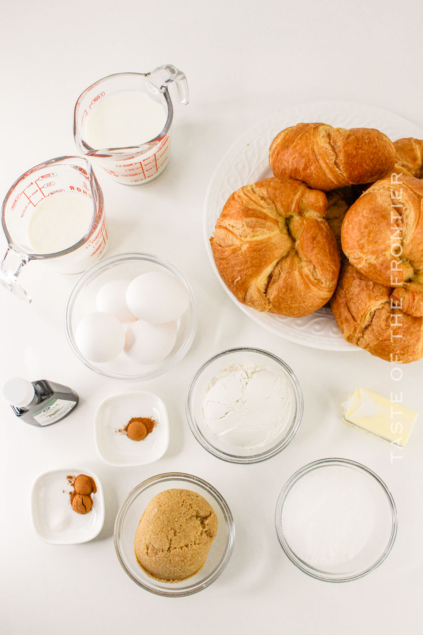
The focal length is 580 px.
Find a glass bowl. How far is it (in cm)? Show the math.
Position in the image: (87, 305)
Opposite edges: (95, 265), (164, 371)
Size in the image = √((164 − 95)² + (371 − 265)²) = 126 px
Real size ≈ 12.5 cm
Depth = focal length × real size / size in the image = 580 × 12.5 / 126 = 57.5 cm
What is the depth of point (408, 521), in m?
0.549
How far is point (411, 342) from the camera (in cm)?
49.2
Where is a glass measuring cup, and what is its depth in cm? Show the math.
Position in the image: (138, 153)
Opposite edges: (111, 177), (158, 66)
Size in the image = √((158 − 111)² + (177 − 66)²) = 121 px
Real size ≈ 11.4 cm
Depth = focal length × real size / size in the image = 580 × 11.4 / 121 = 54.6 cm
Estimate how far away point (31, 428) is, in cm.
57.0
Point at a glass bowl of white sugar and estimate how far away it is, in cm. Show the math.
Position in the image: (336, 519)
Opposite edges: (306, 466), (365, 574)
Size in the image = √((365 − 306)² + (574 − 466)²) = 123 px
Real size ≈ 11.4 cm
Depth = focal length × real size / size in the image = 580 × 11.4 / 123 = 53.8 cm
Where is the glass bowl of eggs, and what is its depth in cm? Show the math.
Position in the image: (130, 317)
Opposite edges: (68, 339), (192, 294)
Size in the image = √((192 − 68)² + (339 − 294)²) = 132 px
Real size ≈ 12.3 cm
Depth = focal length × real size / size in the image = 580 × 12.3 / 132 = 54.0 cm
